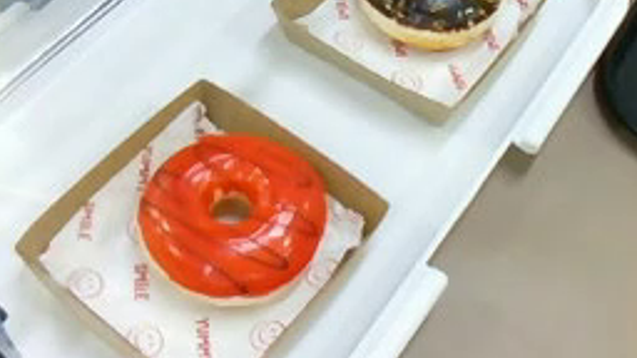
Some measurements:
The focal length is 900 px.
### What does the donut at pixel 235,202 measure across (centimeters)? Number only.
8.8

